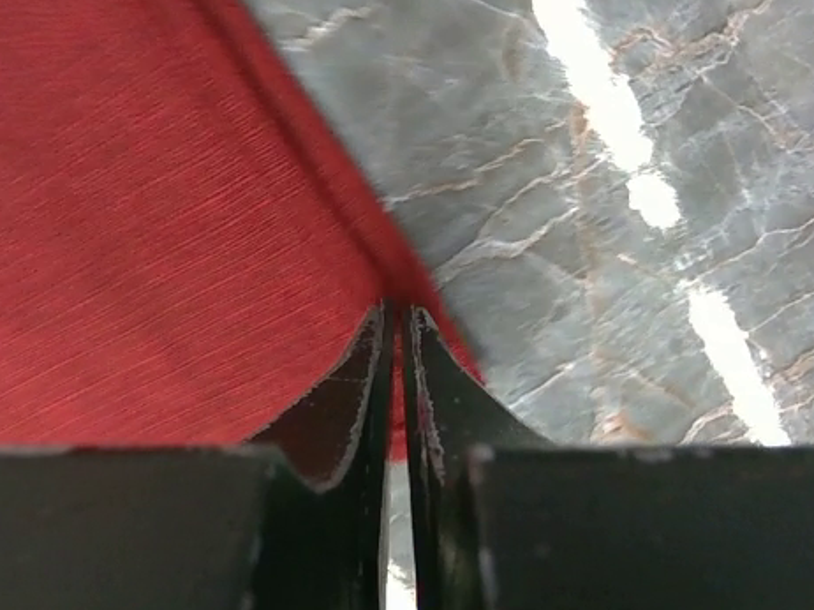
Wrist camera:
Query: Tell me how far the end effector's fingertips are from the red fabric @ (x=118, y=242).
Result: Around 63 mm.
